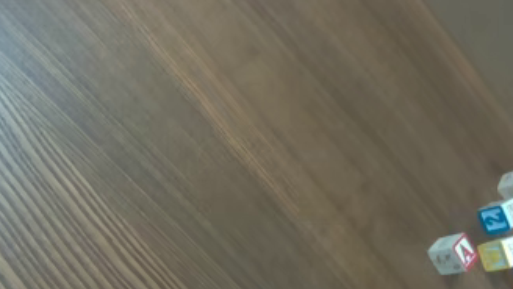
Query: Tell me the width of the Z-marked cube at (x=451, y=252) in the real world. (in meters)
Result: Probably around 0.039 meters.
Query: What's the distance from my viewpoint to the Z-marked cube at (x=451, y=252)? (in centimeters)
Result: About 50.3 centimeters from the camera.
